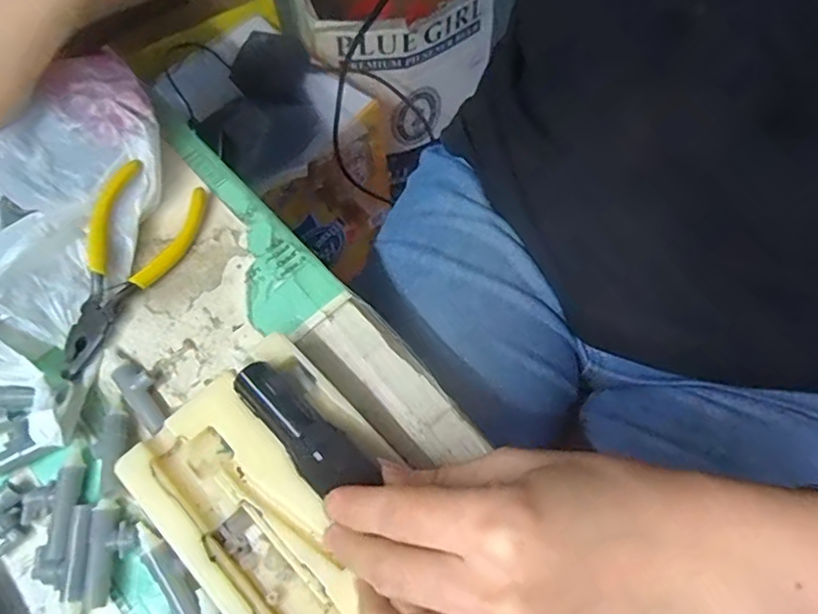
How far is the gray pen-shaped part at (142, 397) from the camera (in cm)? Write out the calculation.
Edge pixels: (122, 363), (162, 428)
Physical size parallel to the image plane ~ 3.6 cm
Apparent size = sqrt((162 - 122)**2 + (428 - 363)**2) = 76 px
Focal length ~ 560 px
Depth = focal length * physical size / apparent size = 560 * 3.6 / 76 = 26.5 cm
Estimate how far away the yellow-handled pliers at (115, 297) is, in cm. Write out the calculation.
Edge pixels: (139, 167), (64, 352)
Physical size parallel to the image plane ~ 10.2 cm
Apparent size = sqrt((139 - 64)**2 + (352 - 167)**2) = 200 px
Depth = focal length * physical size / apparent size = 560 * 10.2 / 200 = 28.6 cm
